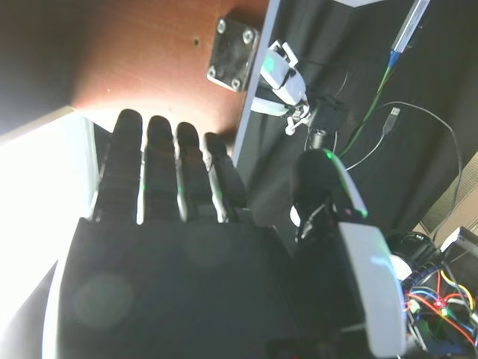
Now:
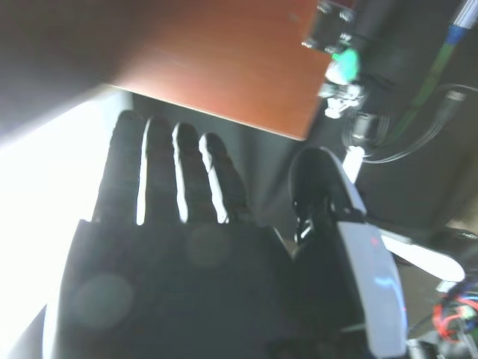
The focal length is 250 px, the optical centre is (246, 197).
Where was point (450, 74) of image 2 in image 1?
[394, 93]
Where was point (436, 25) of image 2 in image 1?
[378, 50]
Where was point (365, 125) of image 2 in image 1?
[318, 139]
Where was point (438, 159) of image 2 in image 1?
[391, 170]
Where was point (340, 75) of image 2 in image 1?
[289, 95]
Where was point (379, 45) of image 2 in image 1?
[330, 68]
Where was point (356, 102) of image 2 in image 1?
[306, 120]
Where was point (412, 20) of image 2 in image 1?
[357, 46]
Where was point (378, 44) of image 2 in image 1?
[329, 67]
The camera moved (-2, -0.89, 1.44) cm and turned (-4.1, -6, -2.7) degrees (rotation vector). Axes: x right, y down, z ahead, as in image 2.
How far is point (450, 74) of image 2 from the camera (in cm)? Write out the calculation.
In image 1: (394, 93)
Lens distortion: too large to triangulate
Depth by eye ≈ 79.2 cm
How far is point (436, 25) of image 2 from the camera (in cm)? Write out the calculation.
In image 1: (378, 50)
Lens distortion: too large to triangulate
Depth by eye ≈ 69.9 cm
